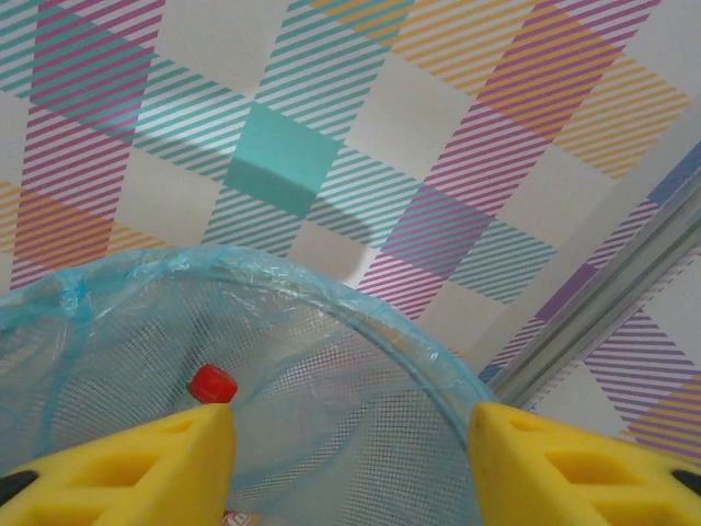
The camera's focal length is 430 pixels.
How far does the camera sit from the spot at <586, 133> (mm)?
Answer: It's 397 millimetres away.
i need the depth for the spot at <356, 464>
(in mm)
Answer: That's 301 millimetres.
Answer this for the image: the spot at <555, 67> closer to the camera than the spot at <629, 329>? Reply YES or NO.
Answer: YES
